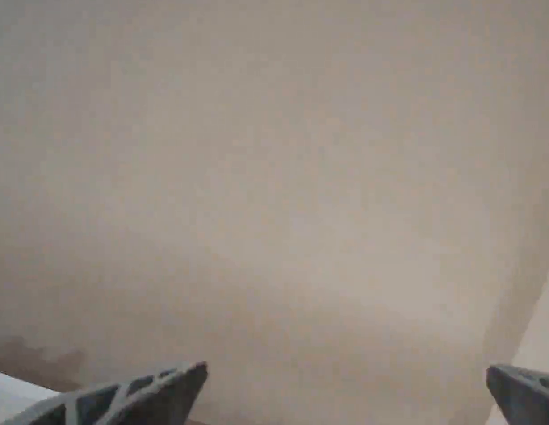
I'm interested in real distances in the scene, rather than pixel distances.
Query: From point (357, 107), how far is point (303, 68)? A rough figure will do.
Result: 14 cm
Query: What distance separates point (287, 349) from the camera? A rough figure will do.
Result: 100 cm
Query: Could you estimate how far point (516, 226) is from the camera? A rough figure will do.
Result: 97 cm
Query: What distance separates point (235, 402) from the camera? A rough figure will do.
Result: 101 cm
Query: What's the distance to point (357, 107) from the camera position? A rough figure will do.
Result: 93 cm
Query: Compute the depth of point (303, 68) in camera coordinates. A rough figure will do.
Result: 92 cm
Query: please estimate depth for point (534, 246)
A rough figure will do.
Result: 97 cm
Query: Please estimate how far point (534, 246) lies from point (287, 349). A rough figure will do.
Result: 66 cm
